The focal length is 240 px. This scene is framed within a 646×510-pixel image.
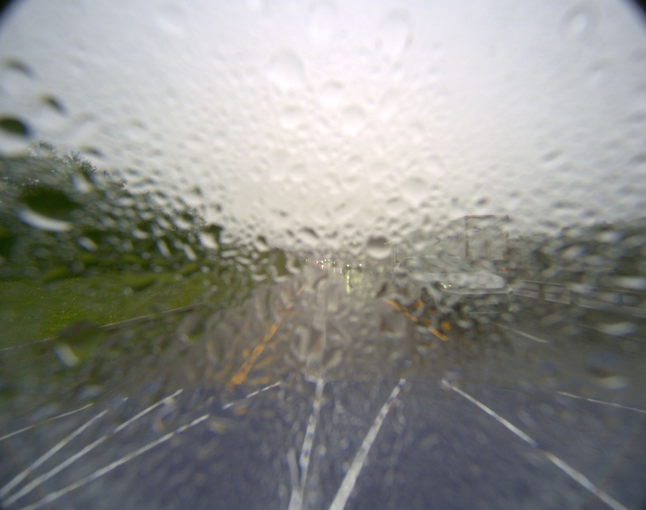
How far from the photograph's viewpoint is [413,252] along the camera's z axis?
22832 mm

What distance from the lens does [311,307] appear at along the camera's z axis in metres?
8.18

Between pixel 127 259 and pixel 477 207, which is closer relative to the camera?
pixel 477 207

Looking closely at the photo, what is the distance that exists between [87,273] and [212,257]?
14470 mm

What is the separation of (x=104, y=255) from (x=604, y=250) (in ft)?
200

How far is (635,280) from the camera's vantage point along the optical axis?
9.68 metres

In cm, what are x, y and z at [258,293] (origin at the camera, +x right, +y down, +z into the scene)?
(-323, 192, 1182)

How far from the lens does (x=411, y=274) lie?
8654 millimetres

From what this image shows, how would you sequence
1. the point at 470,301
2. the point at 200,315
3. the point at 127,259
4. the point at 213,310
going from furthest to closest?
the point at 127,259
the point at 213,310
the point at 200,315
the point at 470,301

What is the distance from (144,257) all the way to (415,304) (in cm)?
3033

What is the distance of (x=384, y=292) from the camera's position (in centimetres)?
1071

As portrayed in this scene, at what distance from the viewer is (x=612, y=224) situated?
3443 cm

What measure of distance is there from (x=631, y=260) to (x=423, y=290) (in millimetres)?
40971

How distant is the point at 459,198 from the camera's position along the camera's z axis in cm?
1375

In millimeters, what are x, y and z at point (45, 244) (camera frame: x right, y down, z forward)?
(-22984, -853, 19737)

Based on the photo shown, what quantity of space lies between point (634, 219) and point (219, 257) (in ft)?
192

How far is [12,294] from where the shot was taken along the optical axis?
422 inches

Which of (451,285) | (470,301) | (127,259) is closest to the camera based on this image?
(470,301)

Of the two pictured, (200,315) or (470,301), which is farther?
(200,315)

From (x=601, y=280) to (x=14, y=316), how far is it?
22.5 m

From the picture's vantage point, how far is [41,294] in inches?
423

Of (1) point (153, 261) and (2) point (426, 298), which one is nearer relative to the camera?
(2) point (426, 298)

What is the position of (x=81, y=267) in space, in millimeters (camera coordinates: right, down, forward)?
(-21420, 1171, 21066)
